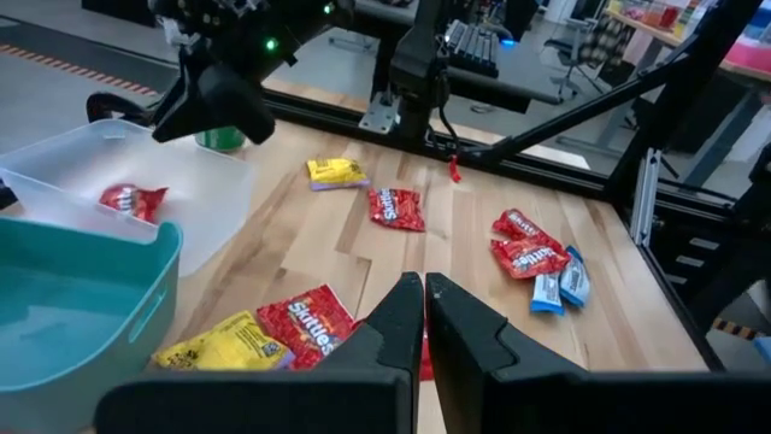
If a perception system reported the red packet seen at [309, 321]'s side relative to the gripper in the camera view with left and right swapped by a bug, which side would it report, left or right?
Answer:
right
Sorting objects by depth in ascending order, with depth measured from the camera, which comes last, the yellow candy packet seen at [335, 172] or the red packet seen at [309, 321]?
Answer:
the yellow candy packet
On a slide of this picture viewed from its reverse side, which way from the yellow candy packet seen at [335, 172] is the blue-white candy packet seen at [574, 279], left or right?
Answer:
left
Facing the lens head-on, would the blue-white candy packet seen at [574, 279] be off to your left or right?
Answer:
left
